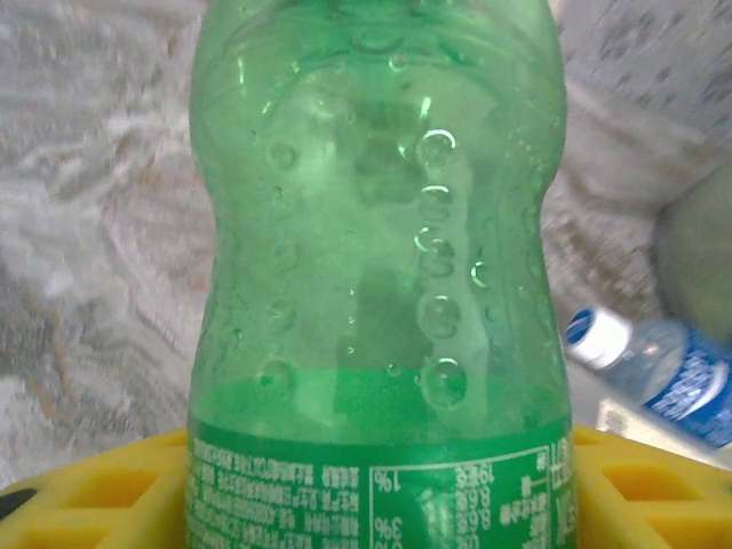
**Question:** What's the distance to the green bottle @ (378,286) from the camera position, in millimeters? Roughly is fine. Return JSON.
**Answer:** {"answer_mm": 57}

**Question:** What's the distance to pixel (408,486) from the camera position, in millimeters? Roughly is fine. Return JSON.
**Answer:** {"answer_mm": 49}

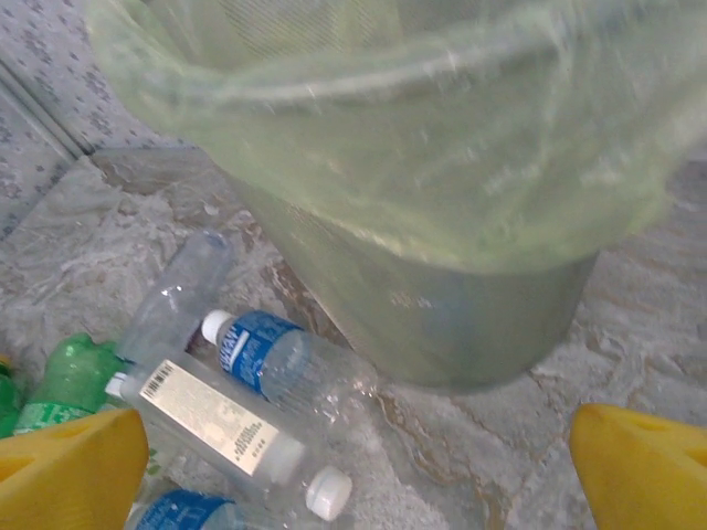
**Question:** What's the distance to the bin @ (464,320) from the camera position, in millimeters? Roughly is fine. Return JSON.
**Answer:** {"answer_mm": 226}

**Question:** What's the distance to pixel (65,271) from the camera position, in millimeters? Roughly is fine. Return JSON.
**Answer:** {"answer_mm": 550}

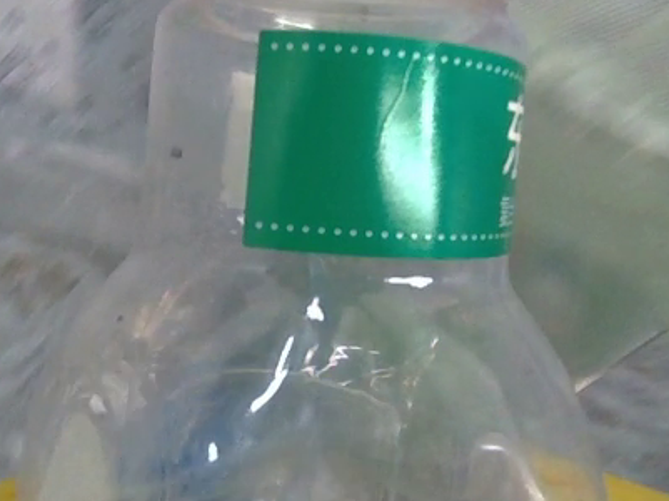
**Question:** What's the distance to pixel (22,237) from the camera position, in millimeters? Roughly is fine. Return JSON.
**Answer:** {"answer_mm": 426}

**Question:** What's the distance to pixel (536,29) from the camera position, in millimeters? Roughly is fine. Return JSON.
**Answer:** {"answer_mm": 415}

